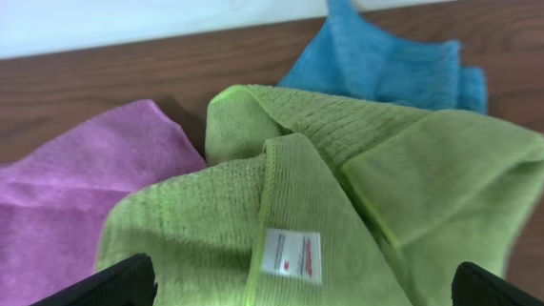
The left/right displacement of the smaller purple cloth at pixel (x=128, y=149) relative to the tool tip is 0.12 m to the left.
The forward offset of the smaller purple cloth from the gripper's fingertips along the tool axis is 0.12 m.
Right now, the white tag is 0.06 m from the gripper tips.
